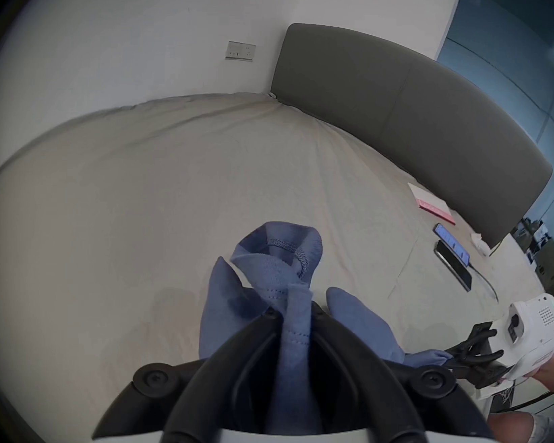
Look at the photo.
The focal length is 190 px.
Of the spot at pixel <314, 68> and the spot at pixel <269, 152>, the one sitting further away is the spot at pixel <314, 68>.
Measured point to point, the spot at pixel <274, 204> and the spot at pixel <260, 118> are 47.1 centimetres apart.
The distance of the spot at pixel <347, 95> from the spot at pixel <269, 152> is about 56.2 centimetres.
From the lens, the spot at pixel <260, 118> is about 65.0 centimetres away.
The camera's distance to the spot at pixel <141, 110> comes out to 54.4 centimetres.
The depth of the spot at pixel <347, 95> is 70.3 centimetres.
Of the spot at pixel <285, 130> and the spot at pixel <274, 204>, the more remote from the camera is the spot at pixel <285, 130>.
